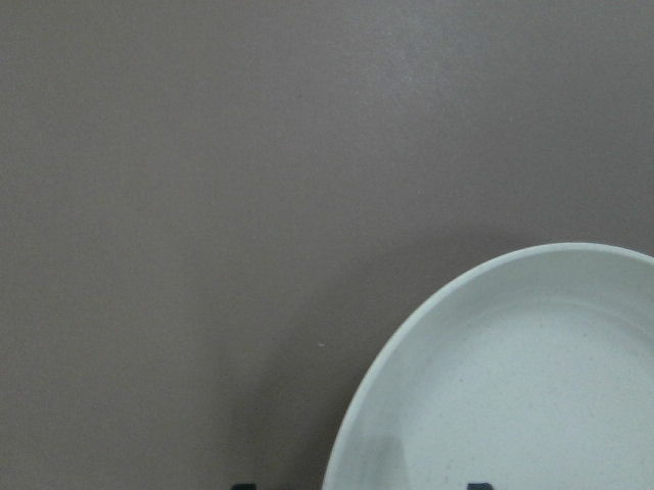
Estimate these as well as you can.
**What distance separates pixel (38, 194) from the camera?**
around 15.9cm

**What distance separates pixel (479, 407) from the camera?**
around 17.4cm

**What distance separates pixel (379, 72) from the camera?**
around 20.0cm

